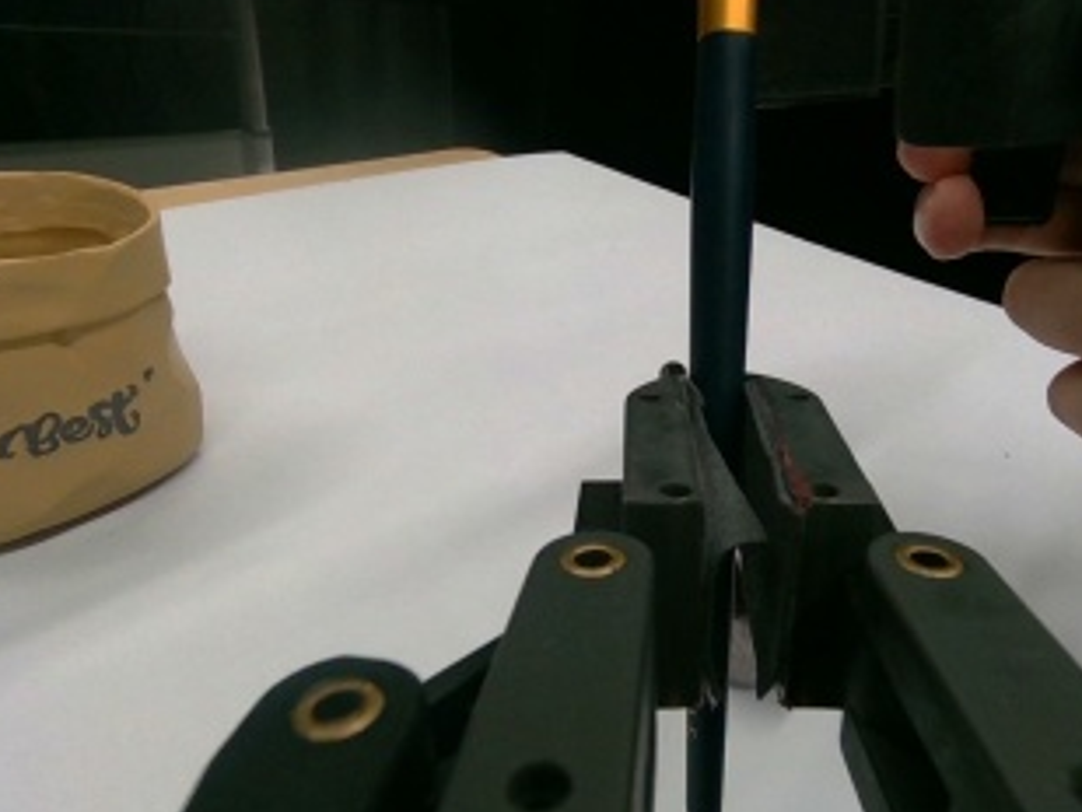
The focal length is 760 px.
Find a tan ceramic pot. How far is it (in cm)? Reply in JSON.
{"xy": [33, 355], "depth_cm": 18.0}
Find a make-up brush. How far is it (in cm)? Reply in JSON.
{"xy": [723, 211], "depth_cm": 8.5}
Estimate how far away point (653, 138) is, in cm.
142.8
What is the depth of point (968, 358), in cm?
37.9
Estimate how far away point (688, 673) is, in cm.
7.4
